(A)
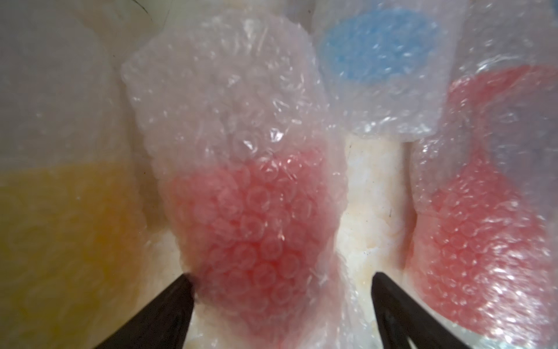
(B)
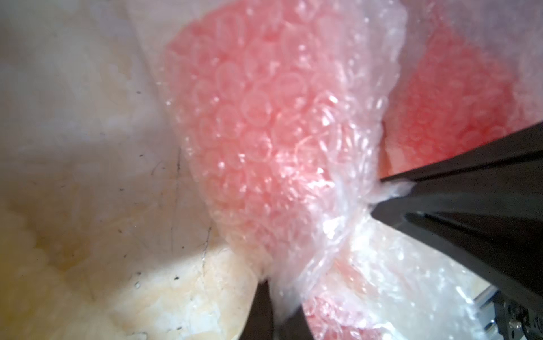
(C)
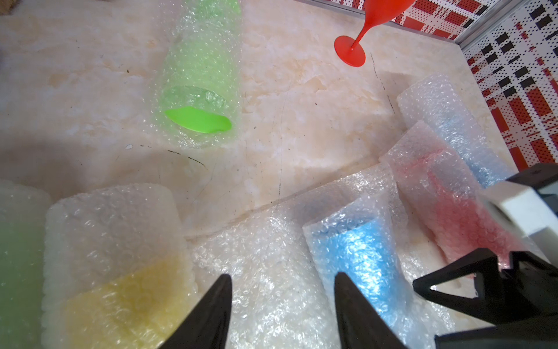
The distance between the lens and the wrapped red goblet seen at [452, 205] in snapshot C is 27.6 centimeters.
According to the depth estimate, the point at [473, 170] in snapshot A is 14.0 centimeters from the camera.
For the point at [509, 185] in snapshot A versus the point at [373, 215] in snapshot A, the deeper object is the point at [373, 215] in snapshot A.
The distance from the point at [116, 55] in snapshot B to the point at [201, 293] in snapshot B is 14.7 centimeters.
